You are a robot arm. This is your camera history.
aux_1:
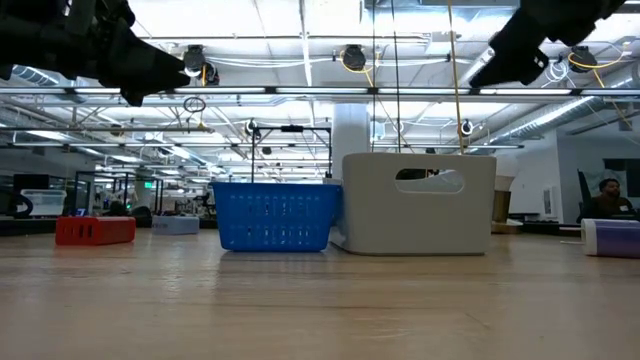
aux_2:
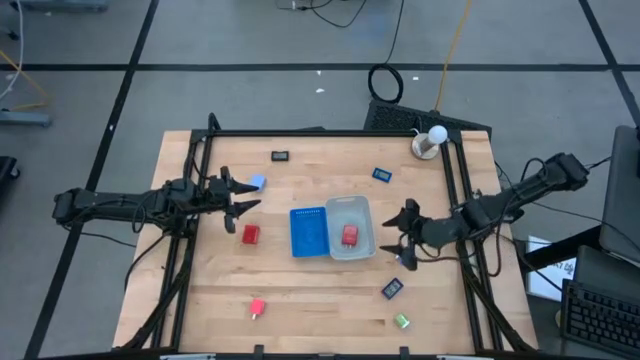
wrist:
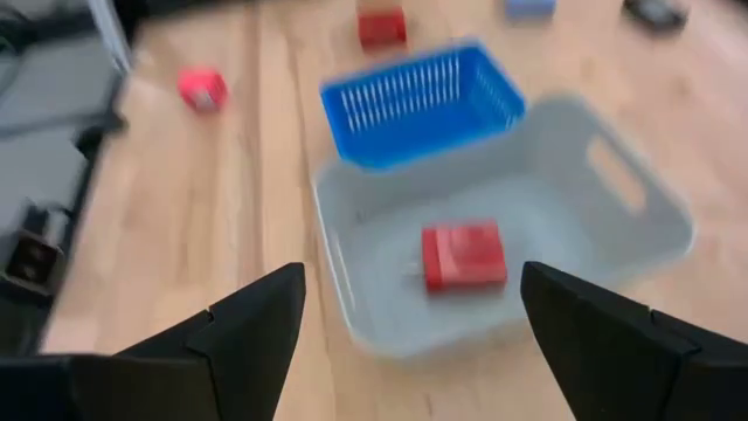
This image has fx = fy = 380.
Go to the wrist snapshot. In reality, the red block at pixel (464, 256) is 5.5cm wide.
